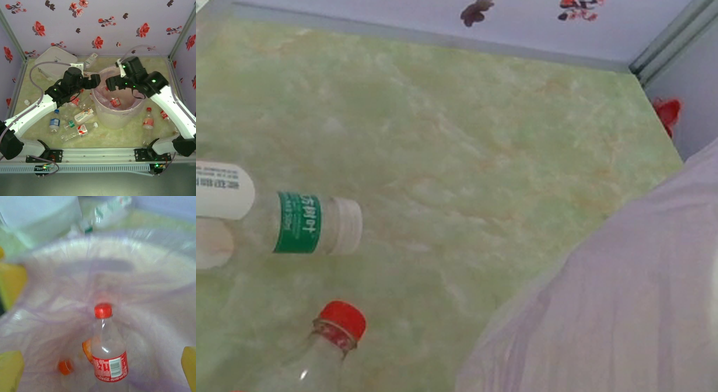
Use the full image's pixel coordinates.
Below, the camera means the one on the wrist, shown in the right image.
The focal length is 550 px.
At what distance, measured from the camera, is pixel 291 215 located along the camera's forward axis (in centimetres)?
34.8

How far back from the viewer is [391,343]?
1.277 feet

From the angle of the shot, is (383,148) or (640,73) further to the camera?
(640,73)

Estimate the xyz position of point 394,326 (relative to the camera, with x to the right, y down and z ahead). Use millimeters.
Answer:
(-46, 96, 397)

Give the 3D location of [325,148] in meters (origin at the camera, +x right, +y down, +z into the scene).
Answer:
(-0.110, -0.040, 0.455)

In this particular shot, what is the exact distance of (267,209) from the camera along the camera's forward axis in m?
0.342

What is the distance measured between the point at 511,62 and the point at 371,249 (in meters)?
0.328

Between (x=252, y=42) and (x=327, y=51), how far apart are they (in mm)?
68

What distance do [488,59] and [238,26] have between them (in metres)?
0.273

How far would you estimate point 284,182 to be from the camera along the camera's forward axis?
1.374 feet

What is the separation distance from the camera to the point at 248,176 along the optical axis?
33.8 centimetres

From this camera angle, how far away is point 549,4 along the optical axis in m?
0.660

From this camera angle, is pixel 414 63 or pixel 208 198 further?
pixel 414 63

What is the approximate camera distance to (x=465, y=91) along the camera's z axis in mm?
582

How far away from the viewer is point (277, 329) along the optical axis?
35.5 cm

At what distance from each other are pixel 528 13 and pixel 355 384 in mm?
478

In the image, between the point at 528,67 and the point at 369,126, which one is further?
the point at 528,67

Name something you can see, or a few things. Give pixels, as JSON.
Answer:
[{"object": "bin", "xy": [615, 346]}]
